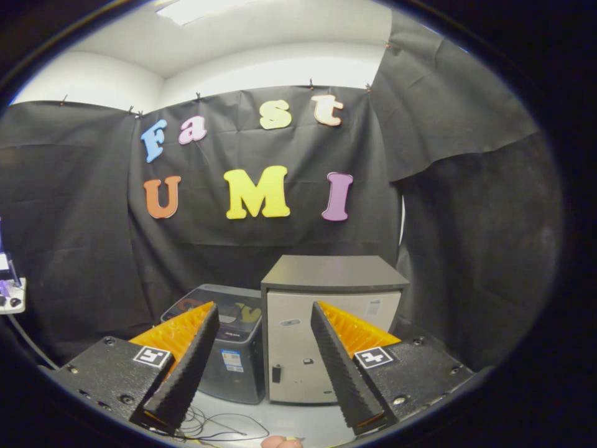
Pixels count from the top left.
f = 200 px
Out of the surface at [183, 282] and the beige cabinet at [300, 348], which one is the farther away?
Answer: the surface at [183, 282]
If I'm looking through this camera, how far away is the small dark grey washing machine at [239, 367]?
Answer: about 48.0 cm
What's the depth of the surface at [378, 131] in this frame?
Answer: about 103.2 cm
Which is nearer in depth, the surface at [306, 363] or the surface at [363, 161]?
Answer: the surface at [306, 363]
